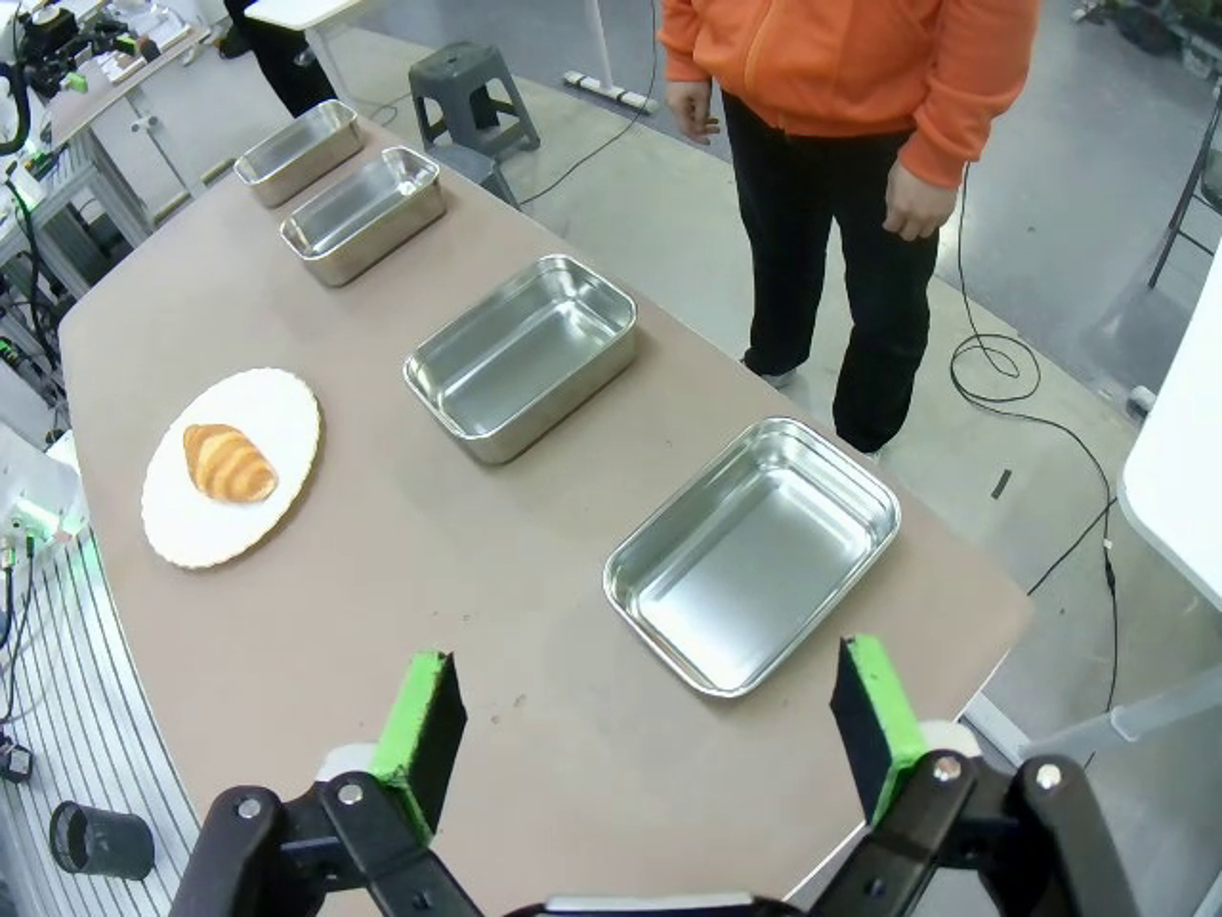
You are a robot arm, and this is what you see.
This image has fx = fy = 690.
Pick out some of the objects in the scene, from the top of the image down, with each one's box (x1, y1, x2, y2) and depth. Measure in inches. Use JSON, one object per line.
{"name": "gray plastic stool", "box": [409, 42, 540, 159], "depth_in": 71.9}
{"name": "silver metal tray", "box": [233, 99, 365, 208], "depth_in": 31.9}
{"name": "gray plastic stool", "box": [430, 145, 517, 208], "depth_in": 60.5}
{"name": "silver metal tray", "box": [281, 147, 445, 287], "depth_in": 30.1}
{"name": "silver metal tray", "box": [405, 256, 636, 464], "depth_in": 24.1}
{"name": "white plate", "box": [141, 369, 321, 569], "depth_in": 24.7}
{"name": "silver metal tray", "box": [603, 418, 901, 697], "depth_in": 18.8}
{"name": "croissant", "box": [183, 424, 277, 504], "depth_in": 22.3}
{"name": "black cup", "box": [50, 800, 155, 881], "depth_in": 19.5}

